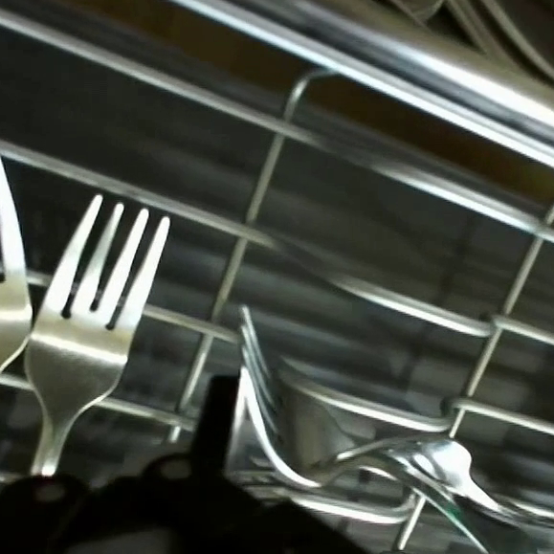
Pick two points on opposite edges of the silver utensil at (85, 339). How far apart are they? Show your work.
Real size: about 2.7 cm
Opposite edges: (35, 322), (128, 354)
Size in the image = sqrt((128 - 35)^2 + (354 - 322)^2) = 98 px
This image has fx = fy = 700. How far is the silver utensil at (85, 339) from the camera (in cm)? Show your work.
Distance = focal length * real size / size in the image = 700 * 2.7 / 98 = 19.3 cm
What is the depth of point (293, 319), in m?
0.228
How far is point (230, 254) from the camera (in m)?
0.216
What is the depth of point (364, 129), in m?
0.204
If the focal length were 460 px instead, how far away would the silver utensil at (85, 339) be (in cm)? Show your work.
Distance = focal length * real size / size in the image = 460 * 2.7 / 98 = 12.7 cm
